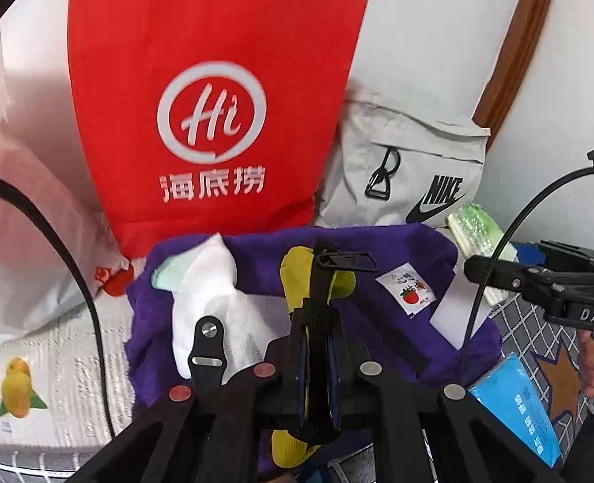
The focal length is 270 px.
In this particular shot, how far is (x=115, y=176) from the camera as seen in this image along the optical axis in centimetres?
18.9

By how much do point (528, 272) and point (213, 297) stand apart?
0.21 metres

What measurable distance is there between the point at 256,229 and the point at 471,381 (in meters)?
0.27

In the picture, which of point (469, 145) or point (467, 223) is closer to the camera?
point (467, 223)

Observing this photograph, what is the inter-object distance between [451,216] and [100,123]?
26.7 centimetres

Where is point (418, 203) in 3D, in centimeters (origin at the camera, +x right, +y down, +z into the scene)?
(15.5, -5.0, 32.4)

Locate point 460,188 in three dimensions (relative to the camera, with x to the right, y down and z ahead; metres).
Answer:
(0.250, -0.083, 0.357)

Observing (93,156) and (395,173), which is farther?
(395,173)

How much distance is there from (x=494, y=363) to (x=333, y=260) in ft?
0.79

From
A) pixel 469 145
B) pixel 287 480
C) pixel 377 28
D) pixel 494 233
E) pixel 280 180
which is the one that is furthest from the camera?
pixel 469 145

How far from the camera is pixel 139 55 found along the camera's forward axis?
0.419 feet

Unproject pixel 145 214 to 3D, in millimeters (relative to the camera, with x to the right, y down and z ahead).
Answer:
(-143, -26, 228)

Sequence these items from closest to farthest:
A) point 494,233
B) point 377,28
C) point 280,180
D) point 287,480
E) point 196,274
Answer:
point 287,480, point 494,233, point 196,274, point 280,180, point 377,28

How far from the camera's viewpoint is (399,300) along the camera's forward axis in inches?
11.00

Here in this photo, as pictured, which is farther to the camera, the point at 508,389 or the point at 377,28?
the point at 377,28

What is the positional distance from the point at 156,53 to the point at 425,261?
358 millimetres

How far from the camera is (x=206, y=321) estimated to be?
0.581 feet

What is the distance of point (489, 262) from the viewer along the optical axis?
0.14m

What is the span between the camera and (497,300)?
0.15 meters

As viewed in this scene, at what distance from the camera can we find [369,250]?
32.2cm

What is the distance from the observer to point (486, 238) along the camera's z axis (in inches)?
5.93

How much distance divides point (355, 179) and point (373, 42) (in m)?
0.23

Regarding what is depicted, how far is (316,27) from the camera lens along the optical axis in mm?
155
